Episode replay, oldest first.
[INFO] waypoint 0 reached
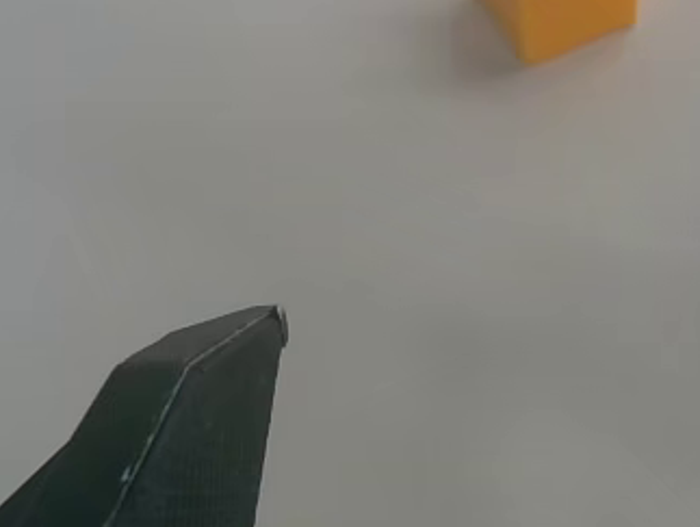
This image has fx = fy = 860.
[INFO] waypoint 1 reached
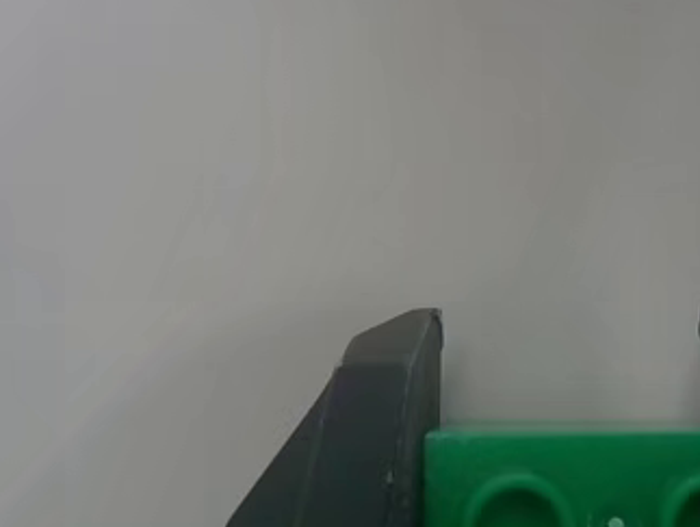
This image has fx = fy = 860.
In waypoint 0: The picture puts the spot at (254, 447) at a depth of 92 millimeters.
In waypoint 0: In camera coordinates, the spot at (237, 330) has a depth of 89 millimeters.
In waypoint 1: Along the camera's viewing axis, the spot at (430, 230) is 116 millimeters out.
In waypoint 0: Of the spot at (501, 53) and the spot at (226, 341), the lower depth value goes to the spot at (226, 341).
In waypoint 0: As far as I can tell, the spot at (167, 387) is 73 millimeters from the camera.
